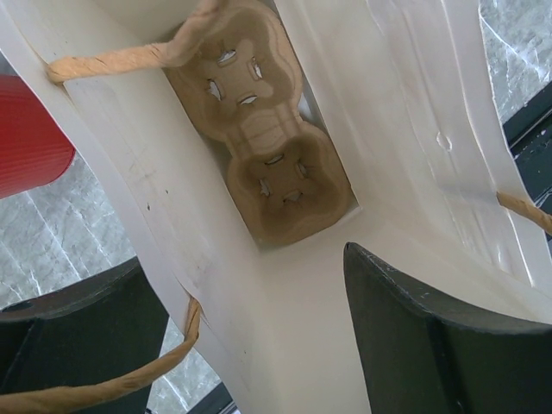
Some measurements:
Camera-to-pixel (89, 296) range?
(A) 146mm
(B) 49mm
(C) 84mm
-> C
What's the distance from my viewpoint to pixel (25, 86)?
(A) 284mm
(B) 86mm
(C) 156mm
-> A
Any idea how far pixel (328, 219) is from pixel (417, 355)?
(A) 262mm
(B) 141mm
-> A
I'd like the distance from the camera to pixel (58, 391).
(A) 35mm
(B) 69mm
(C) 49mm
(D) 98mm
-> B
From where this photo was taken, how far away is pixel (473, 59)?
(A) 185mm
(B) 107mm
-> B
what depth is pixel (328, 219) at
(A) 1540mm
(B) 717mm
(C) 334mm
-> C
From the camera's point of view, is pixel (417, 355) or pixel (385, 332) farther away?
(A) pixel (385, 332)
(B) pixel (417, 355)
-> A
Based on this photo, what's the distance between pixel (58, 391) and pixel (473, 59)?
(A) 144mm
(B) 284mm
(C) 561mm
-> A
